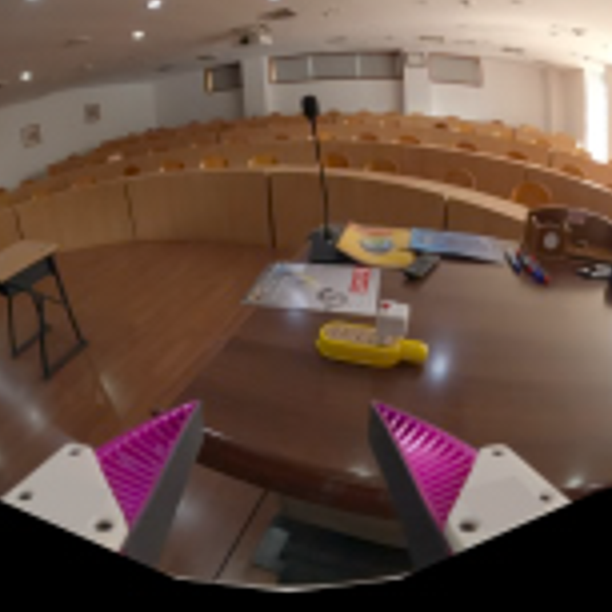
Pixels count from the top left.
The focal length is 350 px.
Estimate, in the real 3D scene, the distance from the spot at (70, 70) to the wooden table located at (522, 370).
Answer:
547.1 centimeters
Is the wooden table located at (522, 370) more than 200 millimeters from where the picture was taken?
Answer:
yes
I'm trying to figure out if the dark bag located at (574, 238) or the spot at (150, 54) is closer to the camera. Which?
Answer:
the dark bag located at (574, 238)
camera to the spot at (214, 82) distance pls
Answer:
685.3 centimeters
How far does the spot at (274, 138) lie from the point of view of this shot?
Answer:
498.0 centimeters
